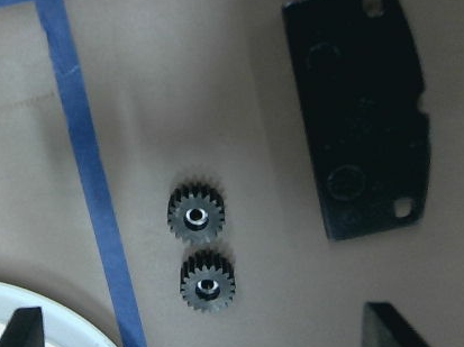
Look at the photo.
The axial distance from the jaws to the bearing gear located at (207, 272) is 4.5 cm.
